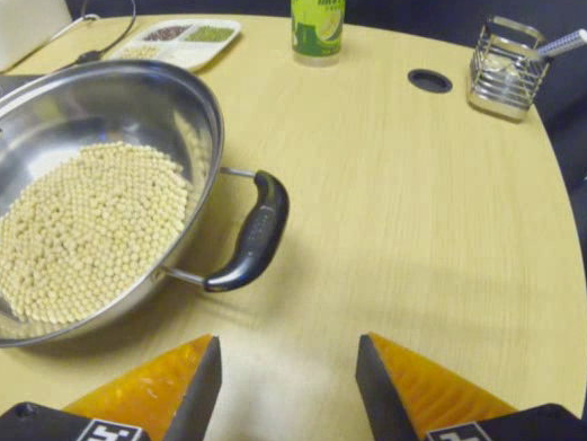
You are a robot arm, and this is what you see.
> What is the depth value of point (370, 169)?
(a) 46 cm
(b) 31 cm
(b)
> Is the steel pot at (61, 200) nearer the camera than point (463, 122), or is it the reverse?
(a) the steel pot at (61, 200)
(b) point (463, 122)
(a)
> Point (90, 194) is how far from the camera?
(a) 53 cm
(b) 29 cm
(b)
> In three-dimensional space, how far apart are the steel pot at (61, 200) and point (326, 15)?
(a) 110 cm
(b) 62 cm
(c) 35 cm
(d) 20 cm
(c)
